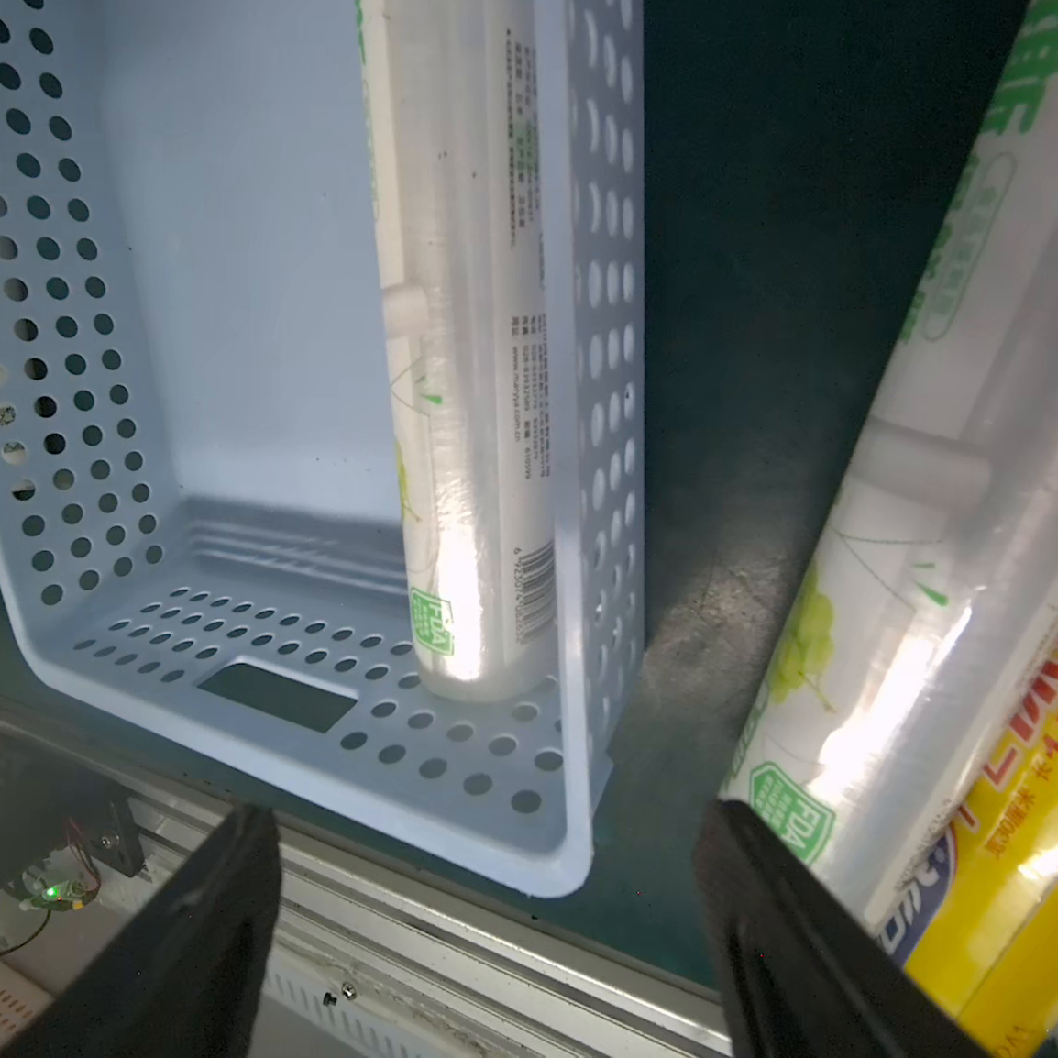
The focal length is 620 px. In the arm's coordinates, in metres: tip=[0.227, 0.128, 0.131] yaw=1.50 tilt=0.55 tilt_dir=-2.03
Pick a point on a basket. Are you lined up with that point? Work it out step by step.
Basket: pixel (117, 112)
Spot straight below the gripper: (598, 697)
Offset right in the image: about -0.238 m
Offset up in the image: about 0.153 m
Image right, in the arm's axes = (cos(yaw), sin(yaw)) = (cos(1.50), sin(1.50)) = (0.071, 0.997)
Image up, in the arm's axes = (-sin(yaw), cos(yaw)) = (-0.997, 0.071)
Move = offset right * image right + offset up * image up = -0.238 * (0.071, 0.997) + 0.153 * (-0.997, 0.071) = (-0.169, -0.226) m
New position = tip + move = (0.227, 0.128) + (-0.169, -0.226) = (0.058, -0.098) m
Distance to move = sqrt((-0.169)^2 + (-0.226)^2) = 0.282 m
Lined up (within 0.02 m)? 0.282 >= 0.02, so no
